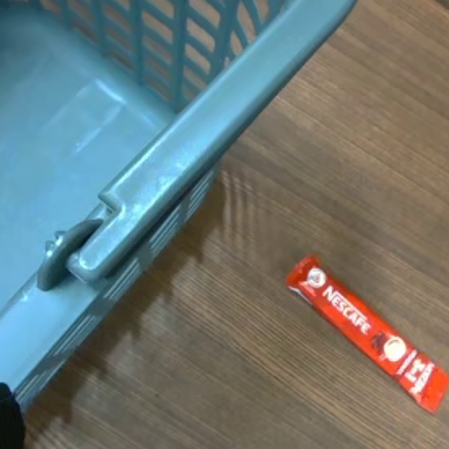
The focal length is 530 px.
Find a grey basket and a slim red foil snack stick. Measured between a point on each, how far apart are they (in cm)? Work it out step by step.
Grey basket: pixel (8, 69), depth ≈ 41.5 cm
Slim red foil snack stick: pixel (423, 379), depth ≈ 42.0 cm
Gap across the image ≈ 41.1 cm
Depth gap = 42.0 - 41.5 = 0.5 cm
Distance = √(gap across the image² + depth gap²) = √(41.1² + 0.5²) = 41.1 cm
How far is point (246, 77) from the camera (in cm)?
14.4
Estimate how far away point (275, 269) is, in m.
0.432
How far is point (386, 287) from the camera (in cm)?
44.2
